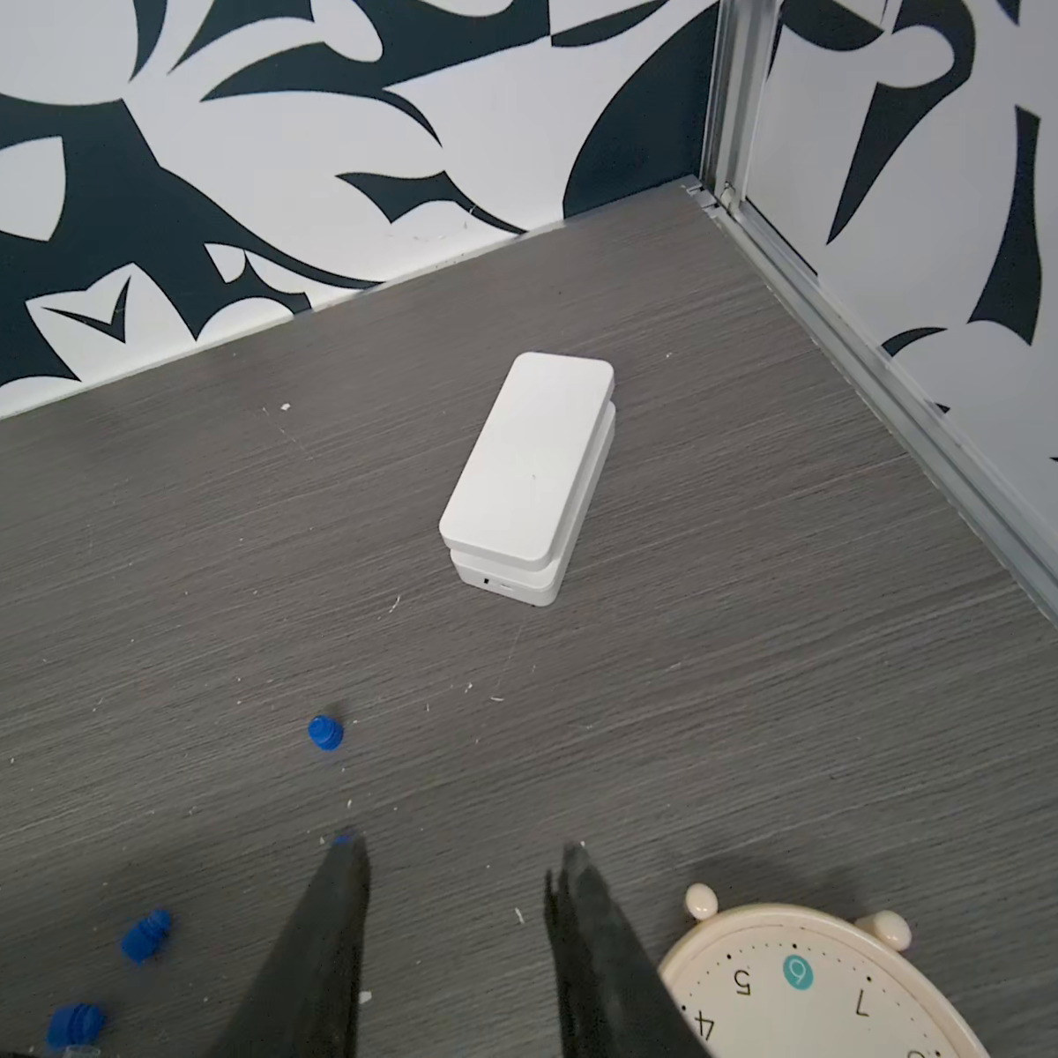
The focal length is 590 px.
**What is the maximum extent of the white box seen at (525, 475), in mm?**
Roughly 149 mm.

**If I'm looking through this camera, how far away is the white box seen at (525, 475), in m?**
I'd estimate 0.343 m.

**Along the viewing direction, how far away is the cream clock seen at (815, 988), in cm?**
Estimated at 22.4 cm.

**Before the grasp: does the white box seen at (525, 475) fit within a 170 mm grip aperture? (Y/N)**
Y.

